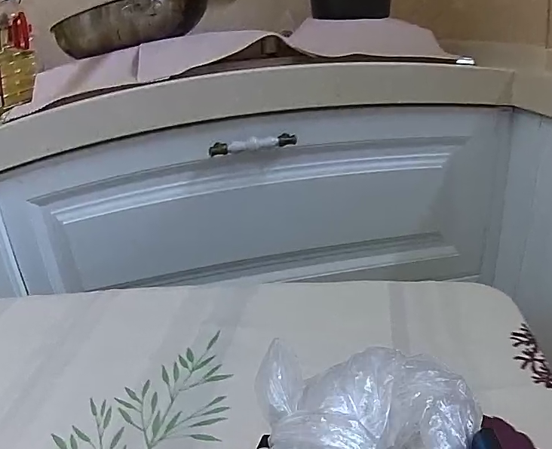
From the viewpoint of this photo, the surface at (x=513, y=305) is 343 mm away.
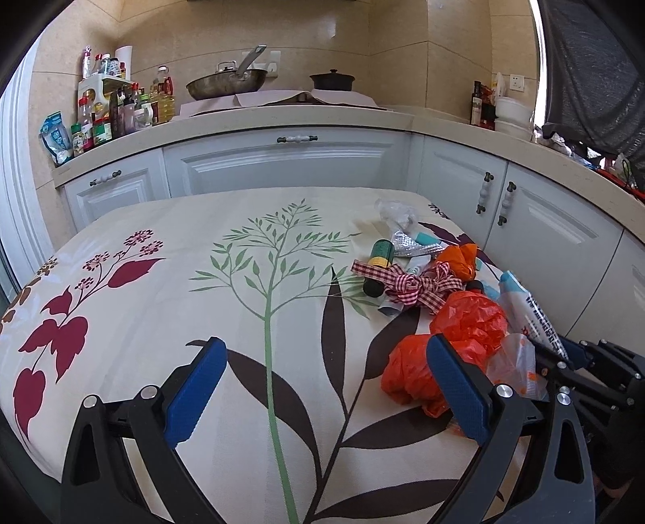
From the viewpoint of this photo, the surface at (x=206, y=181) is 621 mm away.
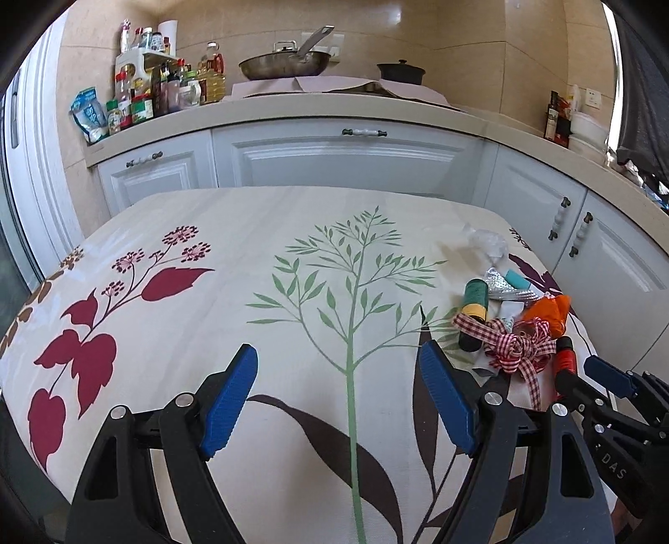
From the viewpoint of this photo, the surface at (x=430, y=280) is 241 mm away.
